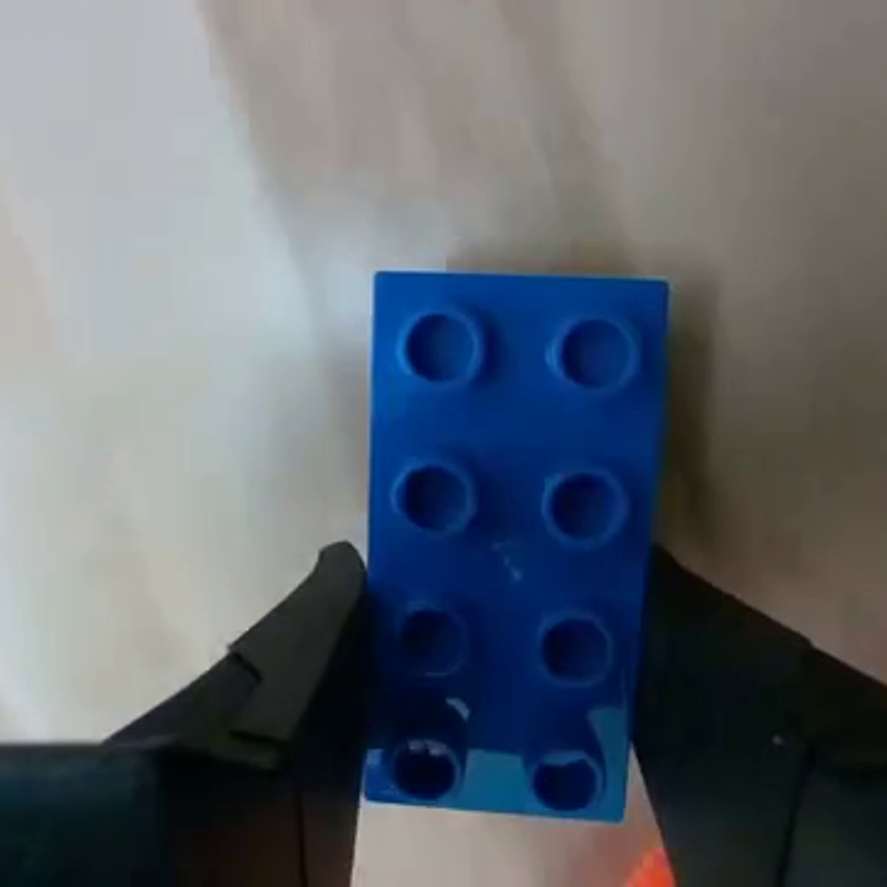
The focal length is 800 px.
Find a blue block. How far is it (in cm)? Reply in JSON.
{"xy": [518, 358], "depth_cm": 8.0}
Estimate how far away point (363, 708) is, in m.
0.086
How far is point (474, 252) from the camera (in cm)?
10.7
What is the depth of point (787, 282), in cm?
9.9
